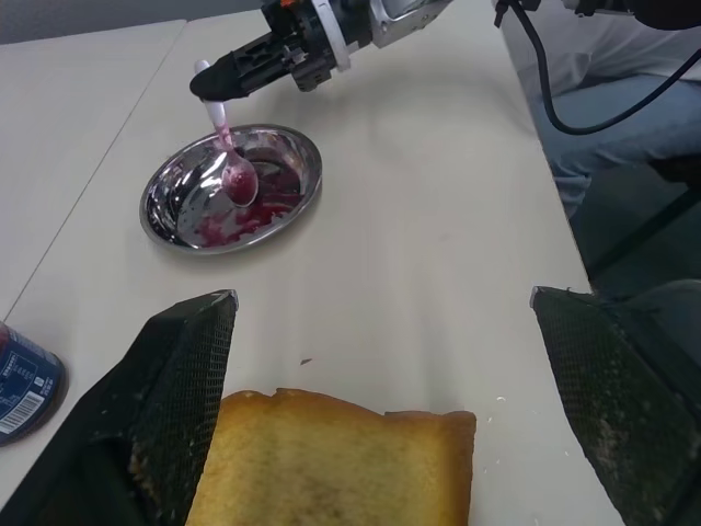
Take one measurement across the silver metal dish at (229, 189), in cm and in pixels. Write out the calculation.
Real size: about 13.8 cm
Edges: (145, 232), (316, 147)
Size in pixels = sqrt((316 - 145)^2 + (232 - 147)^2) = 191 px
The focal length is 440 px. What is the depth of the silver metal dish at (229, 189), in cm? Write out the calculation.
Distance = focal length * real size / size in pixels = 440 * 13.8 / 191 = 31.8 cm
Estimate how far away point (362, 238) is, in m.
0.30
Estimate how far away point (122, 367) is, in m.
0.07
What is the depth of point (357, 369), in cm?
24.3
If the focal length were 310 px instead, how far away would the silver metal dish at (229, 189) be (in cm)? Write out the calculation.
Distance = focal length * real size / size in pixels = 310 * 13.8 / 191 = 22.4 cm
